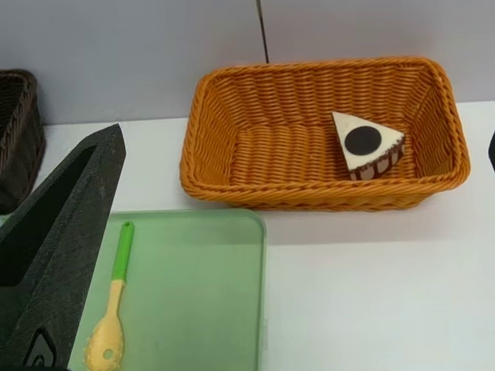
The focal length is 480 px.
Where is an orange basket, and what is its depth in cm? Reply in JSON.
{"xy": [261, 191], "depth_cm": 48.3}
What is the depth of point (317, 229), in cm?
54.8
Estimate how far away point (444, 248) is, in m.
0.513
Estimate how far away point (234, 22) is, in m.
0.560
